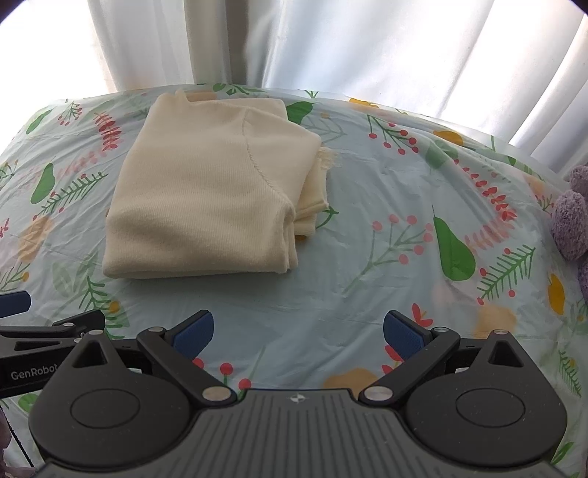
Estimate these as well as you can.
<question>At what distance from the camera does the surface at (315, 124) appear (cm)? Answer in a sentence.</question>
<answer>The camera is separated from the surface at (315, 124) by 36.7cm.</answer>
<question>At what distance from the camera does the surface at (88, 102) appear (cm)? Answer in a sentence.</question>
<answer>The camera is separated from the surface at (88, 102) by 38.0cm.</answer>
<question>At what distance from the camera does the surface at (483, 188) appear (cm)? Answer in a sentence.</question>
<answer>The camera is separated from the surface at (483, 188) by 33.4cm.</answer>
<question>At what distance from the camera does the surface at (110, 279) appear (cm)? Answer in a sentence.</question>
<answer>The camera is separated from the surface at (110, 279) by 23.9cm.</answer>
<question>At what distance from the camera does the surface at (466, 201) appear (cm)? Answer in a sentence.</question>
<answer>The camera is separated from the surface at (466, 201) by 32.5cm.</answer>
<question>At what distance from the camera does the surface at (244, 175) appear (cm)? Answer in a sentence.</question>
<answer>The camera is separated from the surface at (244, 175) by 24.7cm.</answer>
